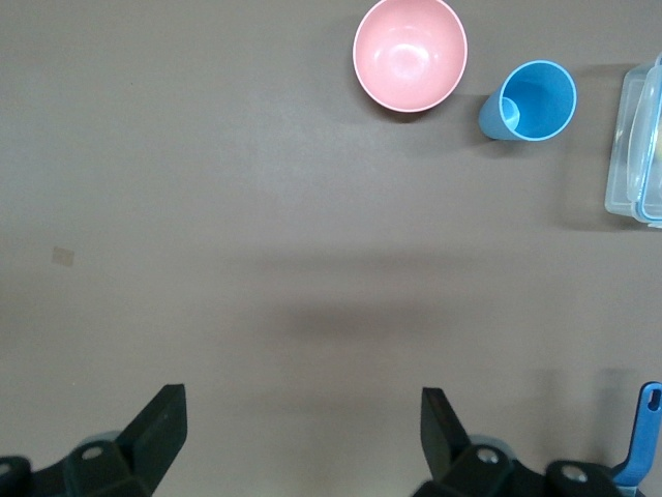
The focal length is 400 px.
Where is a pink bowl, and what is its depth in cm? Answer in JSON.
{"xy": [410, 41], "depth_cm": 50.4}
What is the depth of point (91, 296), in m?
0.58
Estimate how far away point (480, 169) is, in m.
0.54
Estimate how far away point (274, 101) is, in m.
0.53
